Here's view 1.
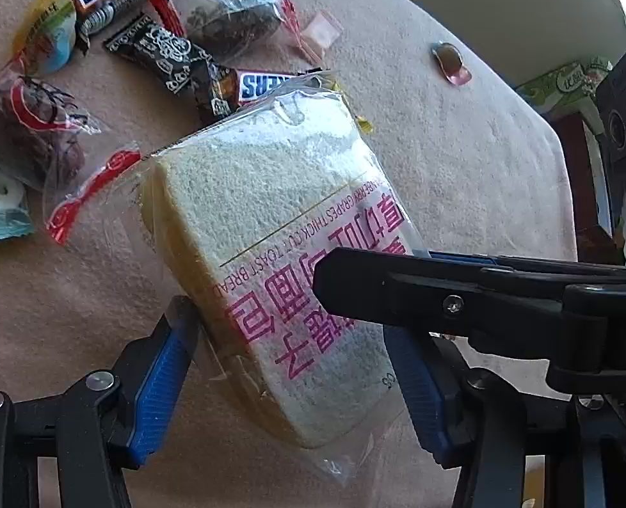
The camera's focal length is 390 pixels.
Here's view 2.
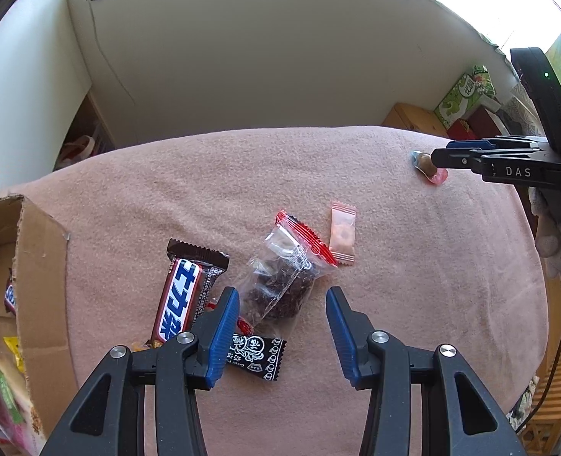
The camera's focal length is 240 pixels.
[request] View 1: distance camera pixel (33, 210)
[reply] 12.0 cm.
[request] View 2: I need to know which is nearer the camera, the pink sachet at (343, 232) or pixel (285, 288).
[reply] Pixel (285, 288).
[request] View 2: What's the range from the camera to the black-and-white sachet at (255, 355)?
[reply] 12.5 cm.
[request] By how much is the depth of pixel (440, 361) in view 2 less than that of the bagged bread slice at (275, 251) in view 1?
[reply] 5.1 cm.
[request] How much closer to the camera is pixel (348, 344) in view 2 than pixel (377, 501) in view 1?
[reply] 12.2 cm.
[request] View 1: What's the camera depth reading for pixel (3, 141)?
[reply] 9.8 cm.
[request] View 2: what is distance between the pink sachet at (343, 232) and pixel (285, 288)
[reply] 6.8 cm.
